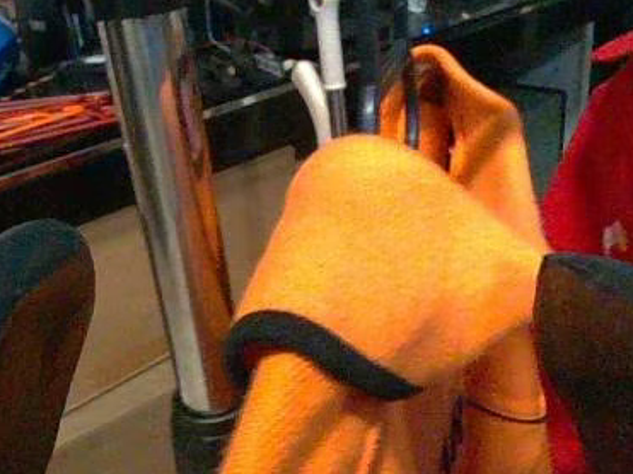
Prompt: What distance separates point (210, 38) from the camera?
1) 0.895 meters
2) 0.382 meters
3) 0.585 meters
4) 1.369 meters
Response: 1)

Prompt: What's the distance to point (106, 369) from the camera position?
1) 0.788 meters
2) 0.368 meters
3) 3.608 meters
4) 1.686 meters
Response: 1)

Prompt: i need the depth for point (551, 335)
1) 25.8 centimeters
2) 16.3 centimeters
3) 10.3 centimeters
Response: 3)

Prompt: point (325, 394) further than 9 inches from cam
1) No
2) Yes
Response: 1)

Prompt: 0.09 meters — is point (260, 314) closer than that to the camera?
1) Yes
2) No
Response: 2)

